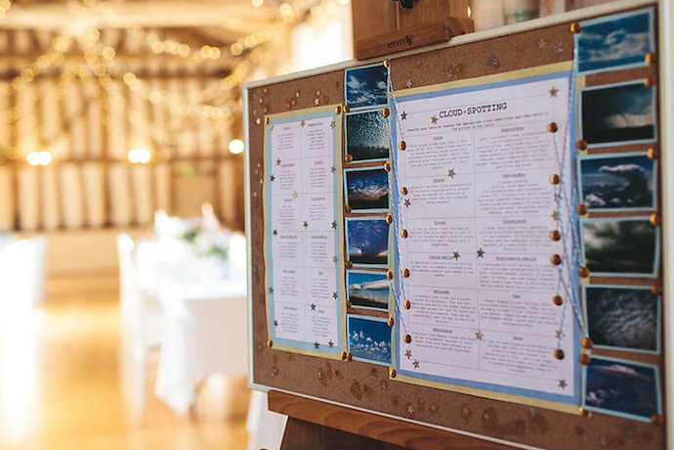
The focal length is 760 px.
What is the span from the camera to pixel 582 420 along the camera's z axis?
1.34m

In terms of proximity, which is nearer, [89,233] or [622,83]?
[622,83]

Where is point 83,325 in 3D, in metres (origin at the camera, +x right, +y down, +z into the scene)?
(-2.94, 1.16, 8.67)

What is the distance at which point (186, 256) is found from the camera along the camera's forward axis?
23.4 feet

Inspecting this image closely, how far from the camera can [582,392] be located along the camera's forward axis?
4.39 ft

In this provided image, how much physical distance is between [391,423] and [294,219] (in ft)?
1.74

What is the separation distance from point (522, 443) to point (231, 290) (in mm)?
3347

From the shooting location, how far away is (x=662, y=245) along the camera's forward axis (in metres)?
1.26

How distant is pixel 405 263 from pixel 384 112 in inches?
12.9

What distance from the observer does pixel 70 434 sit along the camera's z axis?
4458mm

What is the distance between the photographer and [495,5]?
7.33 feet

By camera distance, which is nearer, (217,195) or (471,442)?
(471,442)

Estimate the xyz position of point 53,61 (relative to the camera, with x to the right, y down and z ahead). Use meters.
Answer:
(-5.71, -3.30, 15.01)

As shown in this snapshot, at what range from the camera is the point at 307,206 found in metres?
1.80

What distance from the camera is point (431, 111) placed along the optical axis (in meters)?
1.55

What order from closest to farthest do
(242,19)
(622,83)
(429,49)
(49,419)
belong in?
(622,83) < (429,49) < (49,419) < (242,19)

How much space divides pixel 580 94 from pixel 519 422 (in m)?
0.60

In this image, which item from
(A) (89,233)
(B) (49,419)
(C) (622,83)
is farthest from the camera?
(A) (89,233)

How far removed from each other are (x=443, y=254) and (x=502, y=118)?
292 mm

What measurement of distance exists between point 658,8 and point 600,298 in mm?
484

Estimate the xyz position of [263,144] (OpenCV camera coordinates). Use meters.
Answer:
(-0.19, -0.20, 1.91)

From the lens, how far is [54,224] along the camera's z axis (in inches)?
633
